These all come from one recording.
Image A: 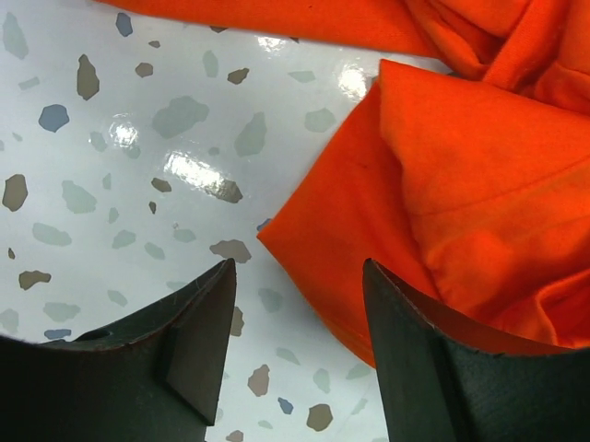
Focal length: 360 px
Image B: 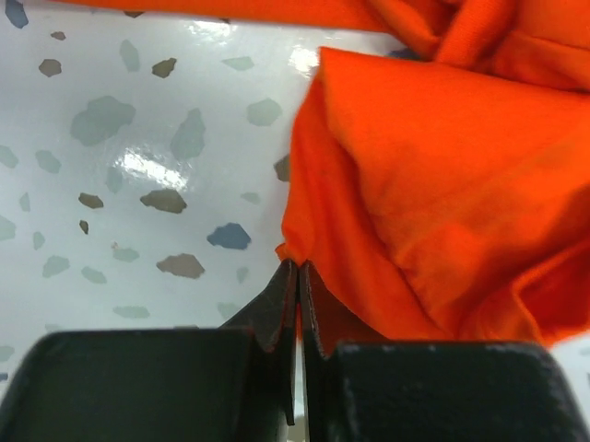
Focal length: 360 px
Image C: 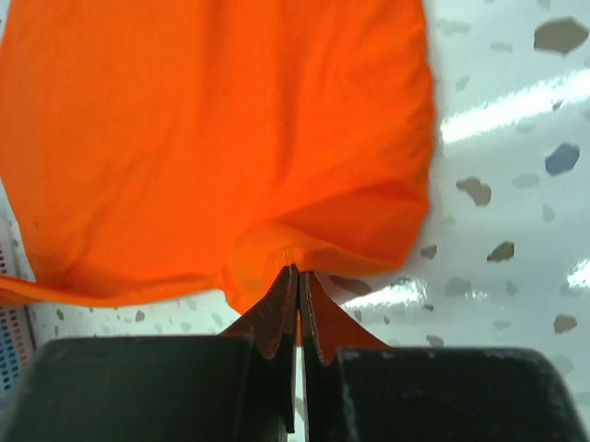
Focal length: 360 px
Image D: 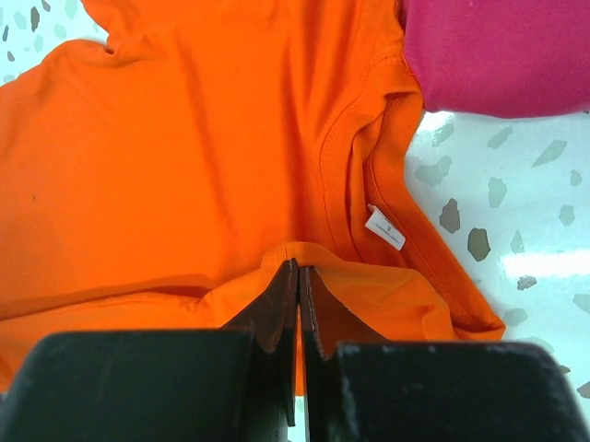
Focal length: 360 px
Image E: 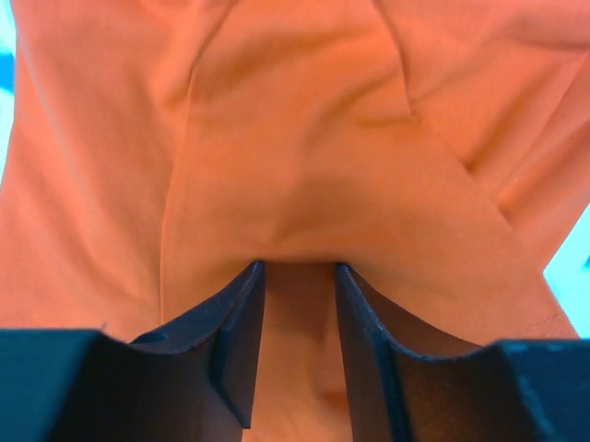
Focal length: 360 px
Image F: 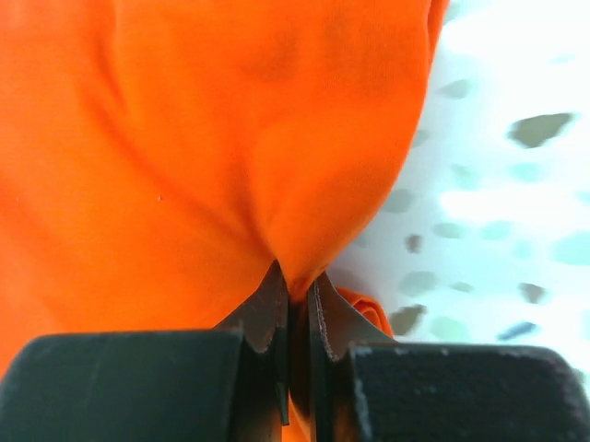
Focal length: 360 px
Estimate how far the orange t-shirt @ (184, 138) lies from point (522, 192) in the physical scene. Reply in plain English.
The Euclidean distance from point (522, 192) to the orange t-shirt @ (184, 138) measures 12.9 cm.
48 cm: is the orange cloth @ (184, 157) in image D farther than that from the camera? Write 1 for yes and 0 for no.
0
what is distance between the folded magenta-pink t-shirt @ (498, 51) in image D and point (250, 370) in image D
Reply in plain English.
The estimated distance from point (250, 370) in image D to the folded magenta-pink t-shirt @ (498, 51) in image D is 17.6 cm.
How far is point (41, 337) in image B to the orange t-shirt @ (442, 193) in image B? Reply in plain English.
Point (41, 337) in image B and the orange t-shirt @ (442, 193) in image B are 19.1 cm apart.
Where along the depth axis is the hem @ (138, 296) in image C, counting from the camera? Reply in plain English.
Along the camera's viewing axis, the hem @ (138, 296) in image C is 35.2 cm out.
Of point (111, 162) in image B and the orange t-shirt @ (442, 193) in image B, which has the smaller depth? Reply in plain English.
From the camera's viewpoint, the closer of point (111, 162) in image B and the orange t-shirt @ (442, 193) in image B is the orange t-shirt @ (442, 193) in image B.
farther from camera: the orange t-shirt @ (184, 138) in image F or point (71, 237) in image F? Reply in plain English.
Between the orange t-shirt @ (184, 138) in image F and point (71, 237) in image F, the object deeper in the scene is point (71, 237) in image F.
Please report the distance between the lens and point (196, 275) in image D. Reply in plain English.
The range from the camera to point (196, 275) in image D is 30.8 cm.
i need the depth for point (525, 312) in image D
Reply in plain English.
The photo places point (525, 312) in image D at a depth of 21.5 cm.
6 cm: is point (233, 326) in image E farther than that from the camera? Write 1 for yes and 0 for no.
1
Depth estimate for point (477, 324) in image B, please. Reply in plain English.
Seen from the camera, point (477, 324) in image B lies at a depth of 14.6 cm.
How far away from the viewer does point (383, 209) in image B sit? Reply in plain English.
Measured from the camera, point (383, 209) in image B is 13.0 cm away.
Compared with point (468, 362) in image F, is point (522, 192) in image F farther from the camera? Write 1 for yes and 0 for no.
1
